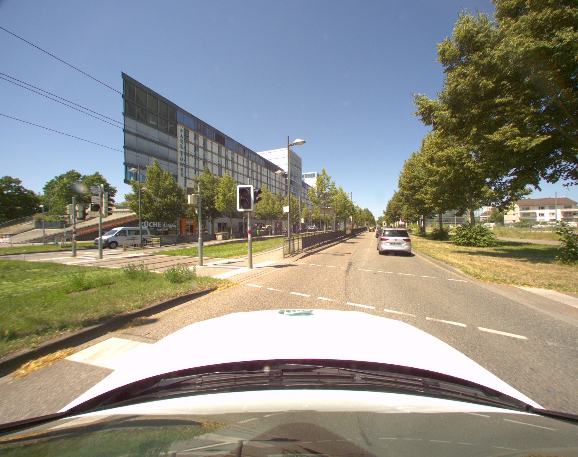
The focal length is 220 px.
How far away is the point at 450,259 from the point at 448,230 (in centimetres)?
2018

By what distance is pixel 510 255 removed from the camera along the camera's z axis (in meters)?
11.7

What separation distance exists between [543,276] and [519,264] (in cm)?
247

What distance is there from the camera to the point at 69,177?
2332 inches

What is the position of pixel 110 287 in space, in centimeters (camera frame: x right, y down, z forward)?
(-469, 153, 556)

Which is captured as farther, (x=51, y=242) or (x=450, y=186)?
(x=51, y=242)

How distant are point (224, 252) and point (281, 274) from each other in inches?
344

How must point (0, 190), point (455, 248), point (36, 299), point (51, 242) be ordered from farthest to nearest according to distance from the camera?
point (0, 190)
point (51, 242)
point (455, 248)
point (36, 299)

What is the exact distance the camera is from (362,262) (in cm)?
1010

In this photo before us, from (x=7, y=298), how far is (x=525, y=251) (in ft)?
74.0

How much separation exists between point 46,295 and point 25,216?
65850 millimetres

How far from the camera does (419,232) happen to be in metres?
45.3

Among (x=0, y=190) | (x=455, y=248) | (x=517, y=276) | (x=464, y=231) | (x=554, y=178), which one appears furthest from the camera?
(x=0, y=190)

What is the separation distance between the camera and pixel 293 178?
1265 centimetres

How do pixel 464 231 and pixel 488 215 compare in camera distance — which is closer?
pixel 464 231

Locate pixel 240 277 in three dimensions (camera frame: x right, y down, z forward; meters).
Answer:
(-1.60, 1.52, 6.61)

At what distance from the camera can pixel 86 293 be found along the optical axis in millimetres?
4912

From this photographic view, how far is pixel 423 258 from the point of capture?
11.8m

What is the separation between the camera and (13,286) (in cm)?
607

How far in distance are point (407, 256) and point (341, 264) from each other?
5.57 meters

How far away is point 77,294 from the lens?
5081mm

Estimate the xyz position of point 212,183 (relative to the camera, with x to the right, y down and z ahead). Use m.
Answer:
(-14.32, -7.69, 38.62)

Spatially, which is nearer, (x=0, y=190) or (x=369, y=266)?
(x=369, y=266)
